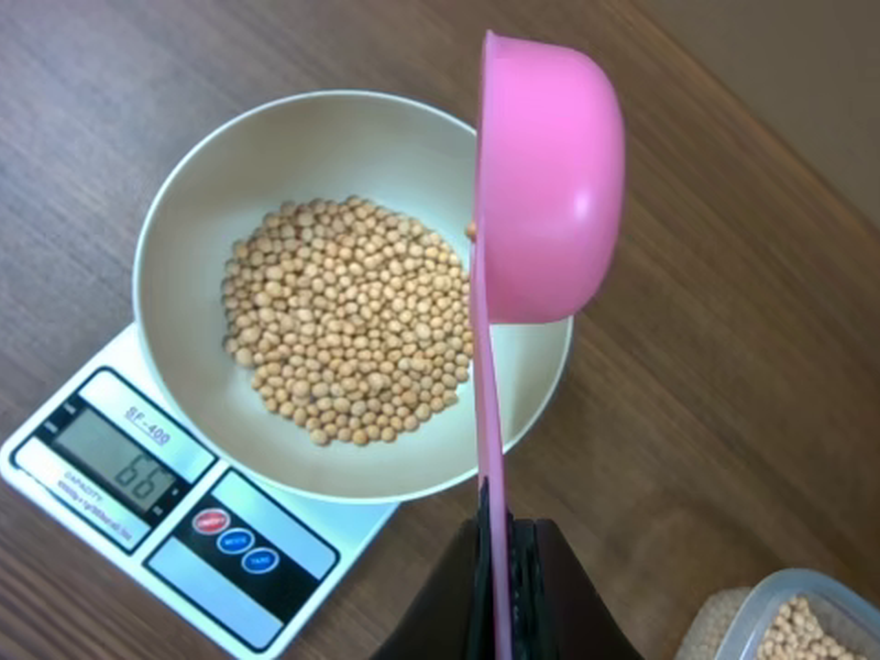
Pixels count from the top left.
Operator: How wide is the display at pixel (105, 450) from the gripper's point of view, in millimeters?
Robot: Roughly 19 mm.
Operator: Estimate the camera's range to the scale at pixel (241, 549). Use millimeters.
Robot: It's 269 mm away.
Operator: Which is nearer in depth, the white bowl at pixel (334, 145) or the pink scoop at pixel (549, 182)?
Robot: The pink scoop.
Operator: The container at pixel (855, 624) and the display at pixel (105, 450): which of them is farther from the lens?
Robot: the container
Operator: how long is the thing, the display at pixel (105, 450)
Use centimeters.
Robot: 5.0 cm.
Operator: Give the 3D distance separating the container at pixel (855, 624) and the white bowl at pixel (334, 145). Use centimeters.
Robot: I get 35.2 cm.
